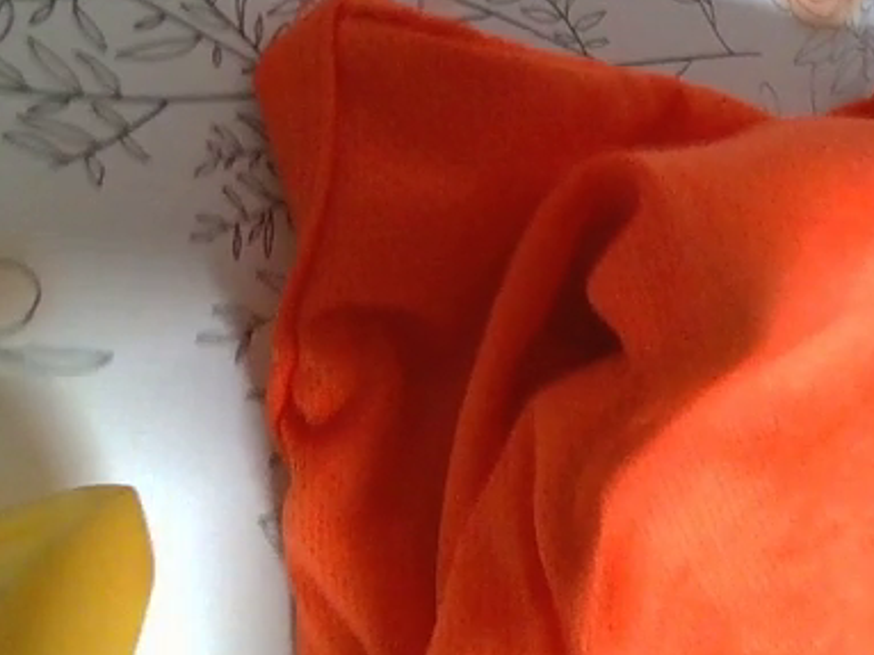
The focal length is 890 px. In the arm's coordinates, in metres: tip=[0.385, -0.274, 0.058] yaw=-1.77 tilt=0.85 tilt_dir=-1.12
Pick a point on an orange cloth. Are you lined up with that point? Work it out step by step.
Orange cloth: pixel (621, 427)
Spot straight below the gripper: (366, 463)
Error right in the picture ≈ 0.013 m
Error up in the picture ≈ 0.008 m
Picture right, in the arm's axes = (cos(yaw), sin(yaw)) = (cos(-1.77), sin(-1.77)) = (-0.198, -0.980)
Picture up, in the arm's axes = (-sin(yaw), cos(yaw)) = (0.980, -0.198)
Move = error right × picture right + error up × picture up = 0.013 × (-0.198, -0.980) + 0.008 × (0.980, -0.198) = (0.005, -0.014) m
New position = tip + move = (0.385, -0.274) + (0.005, -0.014) = (0.390, -0.288) m
Length of the move = √(0.005² + (-0.014)²) = 0.015 m
Lined up (within 0.02 m)? 0.015 < 0.02, so yes
